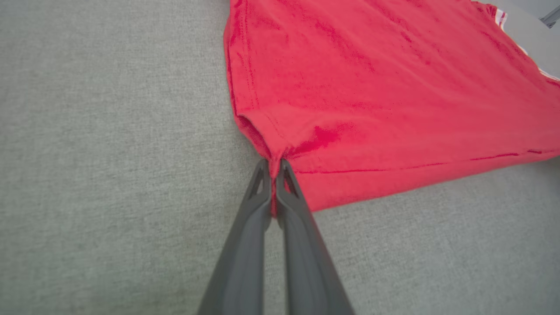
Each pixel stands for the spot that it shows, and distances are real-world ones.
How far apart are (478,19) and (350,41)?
24.2 centimetres

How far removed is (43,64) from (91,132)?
8.2cm

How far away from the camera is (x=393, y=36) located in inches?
8.93

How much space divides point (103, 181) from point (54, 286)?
0.06 metres

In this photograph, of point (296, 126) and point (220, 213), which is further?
point (296, 126)

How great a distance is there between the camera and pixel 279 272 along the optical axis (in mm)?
121

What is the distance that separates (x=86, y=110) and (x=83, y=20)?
0.339 ft

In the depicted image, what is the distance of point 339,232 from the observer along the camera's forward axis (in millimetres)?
139

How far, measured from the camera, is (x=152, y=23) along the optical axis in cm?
18.7

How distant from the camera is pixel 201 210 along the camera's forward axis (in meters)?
0.13

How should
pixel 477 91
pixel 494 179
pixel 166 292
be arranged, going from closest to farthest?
pixel 166 292
pixel 494 179
pixel 477 91

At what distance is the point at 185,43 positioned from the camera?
0.589ft

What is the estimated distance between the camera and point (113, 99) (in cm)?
14.8

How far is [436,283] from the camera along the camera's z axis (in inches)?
5.52

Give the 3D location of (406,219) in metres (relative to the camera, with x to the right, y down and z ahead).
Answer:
(0.091, 0.048, 0.150)

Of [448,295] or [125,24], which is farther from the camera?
[125,24]

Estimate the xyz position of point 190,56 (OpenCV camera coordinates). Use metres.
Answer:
(-0.073, -0.078, 0.174)

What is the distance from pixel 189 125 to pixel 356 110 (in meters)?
0.13

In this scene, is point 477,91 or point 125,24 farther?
point 477,91

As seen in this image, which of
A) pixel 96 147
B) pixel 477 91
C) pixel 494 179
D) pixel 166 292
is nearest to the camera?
pixel 166 292

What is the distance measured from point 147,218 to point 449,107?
0.26 m

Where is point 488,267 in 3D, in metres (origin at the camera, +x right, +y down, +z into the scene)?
(0.158, 0.086, 0.151)

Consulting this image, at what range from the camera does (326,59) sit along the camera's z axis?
0.642 ft
